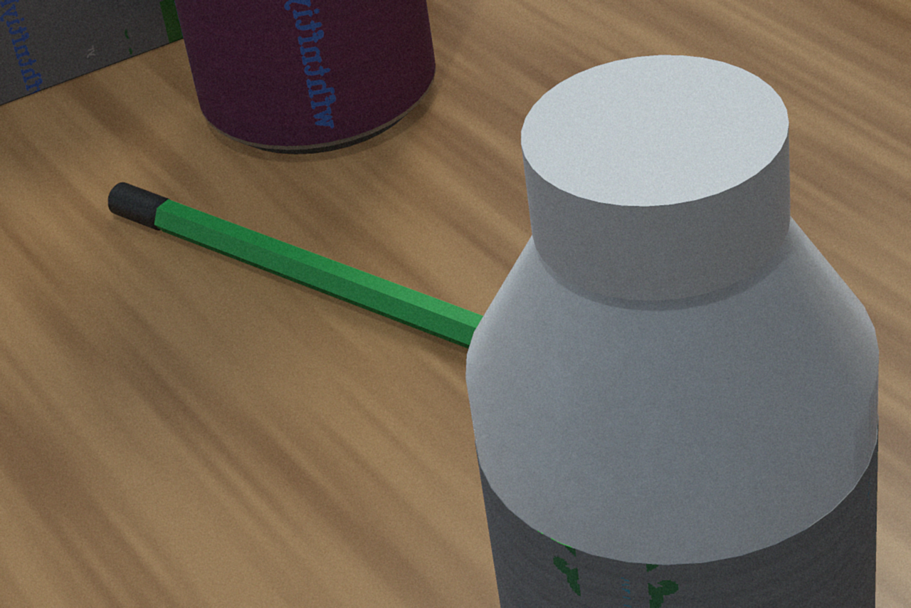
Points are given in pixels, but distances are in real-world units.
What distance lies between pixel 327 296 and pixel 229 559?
0.070 m

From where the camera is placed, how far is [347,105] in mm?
413

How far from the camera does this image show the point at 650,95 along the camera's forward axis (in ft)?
0.747

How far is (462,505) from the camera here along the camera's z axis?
1.100 feet

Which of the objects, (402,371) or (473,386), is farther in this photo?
(402,371)

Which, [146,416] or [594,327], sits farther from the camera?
[146,416]

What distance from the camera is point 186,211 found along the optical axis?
15.80 inches

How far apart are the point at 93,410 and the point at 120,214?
2.29 inches

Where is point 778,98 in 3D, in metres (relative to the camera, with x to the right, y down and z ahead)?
(0.037, -0.023, 0.224)

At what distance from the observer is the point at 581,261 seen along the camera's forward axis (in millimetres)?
220

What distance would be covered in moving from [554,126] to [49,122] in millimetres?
245

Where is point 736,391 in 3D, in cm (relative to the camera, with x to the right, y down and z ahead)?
(3.2, 1.0, 22.2)

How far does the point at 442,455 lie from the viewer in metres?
0.346

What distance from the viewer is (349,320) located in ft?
1.240

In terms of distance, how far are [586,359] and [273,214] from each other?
193mm

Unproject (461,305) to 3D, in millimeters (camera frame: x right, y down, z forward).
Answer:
(1, 0, 377)

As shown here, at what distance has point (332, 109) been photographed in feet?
1.355

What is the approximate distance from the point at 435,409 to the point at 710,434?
0.447ft

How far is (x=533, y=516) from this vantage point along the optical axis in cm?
23.7

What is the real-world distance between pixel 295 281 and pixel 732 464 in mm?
177
